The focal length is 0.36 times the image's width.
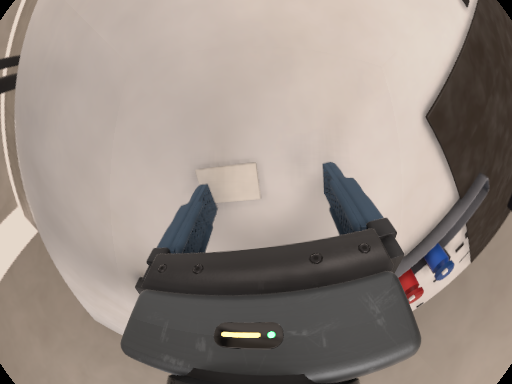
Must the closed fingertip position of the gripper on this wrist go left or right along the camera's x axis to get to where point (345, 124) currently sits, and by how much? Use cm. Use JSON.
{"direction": "right", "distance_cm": 7.2}

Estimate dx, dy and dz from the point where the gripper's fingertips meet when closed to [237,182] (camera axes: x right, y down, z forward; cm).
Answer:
(-2.6, -0.6, 2.4)

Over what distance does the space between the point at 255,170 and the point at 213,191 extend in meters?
0.048

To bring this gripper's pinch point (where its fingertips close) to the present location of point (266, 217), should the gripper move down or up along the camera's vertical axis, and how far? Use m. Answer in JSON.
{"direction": "down", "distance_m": 0.031}

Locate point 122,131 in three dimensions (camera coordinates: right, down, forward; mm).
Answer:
(-139, -63, 152)

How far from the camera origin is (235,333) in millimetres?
39

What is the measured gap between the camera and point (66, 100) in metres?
0.124

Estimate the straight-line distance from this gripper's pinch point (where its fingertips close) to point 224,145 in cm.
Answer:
5.4

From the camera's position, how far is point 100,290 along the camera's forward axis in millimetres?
397

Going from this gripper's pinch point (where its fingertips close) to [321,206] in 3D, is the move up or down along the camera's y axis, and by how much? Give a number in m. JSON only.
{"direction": "down", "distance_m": 0.019}

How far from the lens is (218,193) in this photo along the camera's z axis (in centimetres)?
18.4

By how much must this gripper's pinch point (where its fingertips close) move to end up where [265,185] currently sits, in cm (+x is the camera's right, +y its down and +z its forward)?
(0.1, -0.3, 2.8)

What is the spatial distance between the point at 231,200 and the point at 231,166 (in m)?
0.037

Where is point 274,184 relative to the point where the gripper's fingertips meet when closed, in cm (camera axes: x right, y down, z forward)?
(0.9, -0.4, 2.7)

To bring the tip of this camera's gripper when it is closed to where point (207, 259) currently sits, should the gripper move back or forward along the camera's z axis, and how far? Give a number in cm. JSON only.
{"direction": "back", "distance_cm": 8.6}

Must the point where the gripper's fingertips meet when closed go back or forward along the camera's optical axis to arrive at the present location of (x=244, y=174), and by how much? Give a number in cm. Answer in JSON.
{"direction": "forward", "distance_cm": 1.9}

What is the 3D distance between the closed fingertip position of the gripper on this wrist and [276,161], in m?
0.030

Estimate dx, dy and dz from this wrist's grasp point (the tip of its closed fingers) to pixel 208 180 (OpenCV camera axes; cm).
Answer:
(-5.5, -0.8, 2.3)

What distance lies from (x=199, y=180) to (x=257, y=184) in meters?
0.057

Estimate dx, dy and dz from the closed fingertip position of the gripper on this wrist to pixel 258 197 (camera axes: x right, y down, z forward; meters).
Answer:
(-0.006, 0.009, 0.032)
